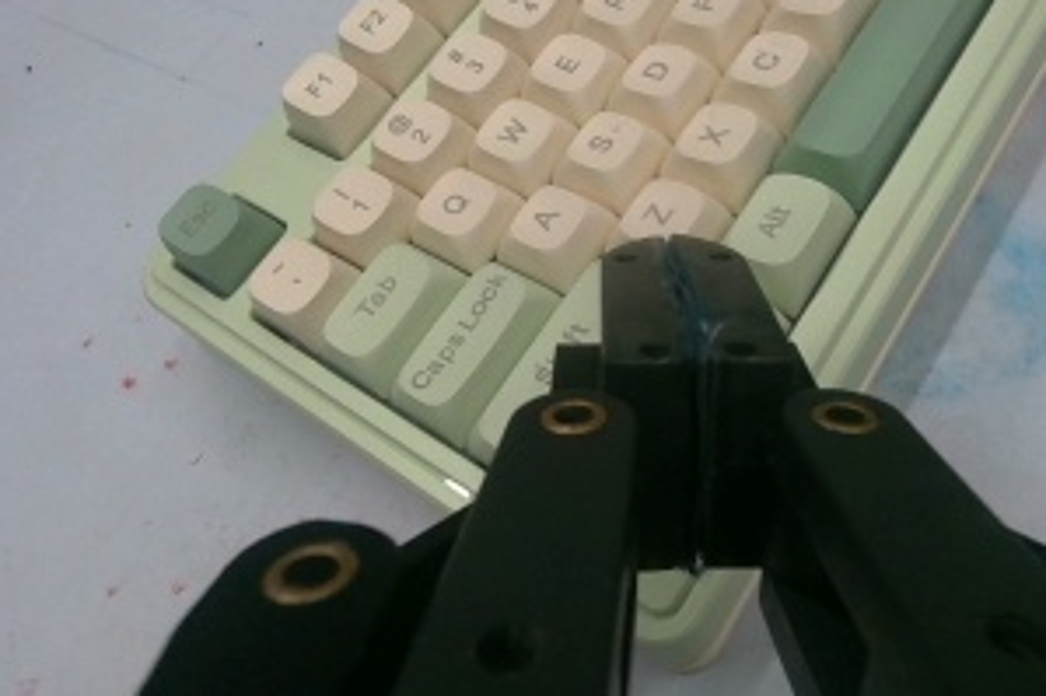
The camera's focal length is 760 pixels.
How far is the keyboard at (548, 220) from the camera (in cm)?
14.7
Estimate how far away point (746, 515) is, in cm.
8.8
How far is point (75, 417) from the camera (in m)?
0.191
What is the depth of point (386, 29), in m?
0.164
